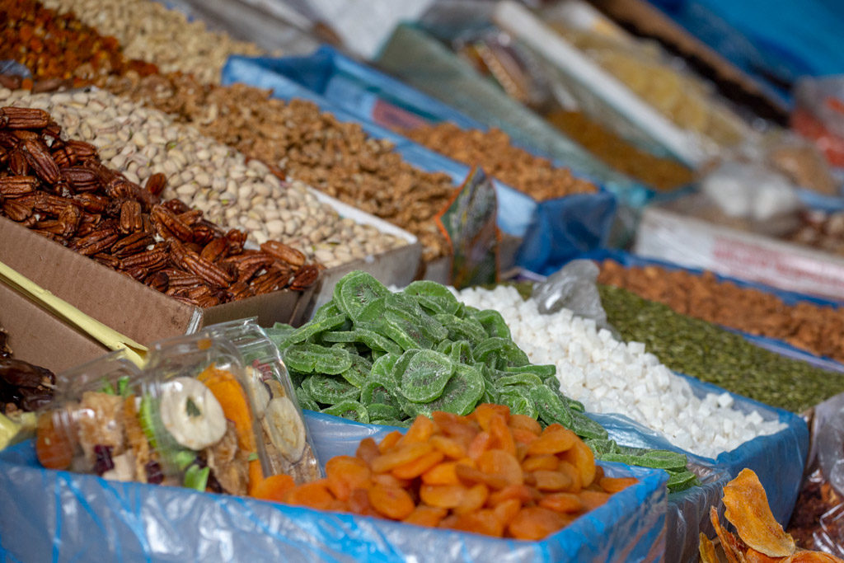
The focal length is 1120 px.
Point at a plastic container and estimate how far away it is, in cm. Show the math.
Location: (273, 401)
Edge pixels: (241, 320), (305, 482)
Apparent size = √((305 − 241)² + (482 − 320)²) = 174 px
Real size ≈ 13.7 cm
Distance = focal length × real size / apparent size = 1120 × 13.7 / 174 = 88.2 cm
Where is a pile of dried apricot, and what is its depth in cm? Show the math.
Location: (466, 477)
Edge pixels: (259, 494), (634, 480)
Apparent size = √((634 − 259)² + (494 − 480)²) = 375 px
Real size ≈ 26.0 cm
Distance = focal length × real size / apparent size = 1120 × 26.0 / 375 = 77.7 cm
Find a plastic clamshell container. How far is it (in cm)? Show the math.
Location: (209, 387)
Edge pixels: (175, 338), (246, 491)
Apparent size = √((246 − 175)² + (491 − 338)²) = 169 px
Real size ≈ 12.3 cm
Distance = focal length × real size / apparent size = 1120 × 12.3 / 169 = 81.5 cm
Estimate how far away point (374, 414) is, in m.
0.935
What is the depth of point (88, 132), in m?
1.225
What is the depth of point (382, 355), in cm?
97.7
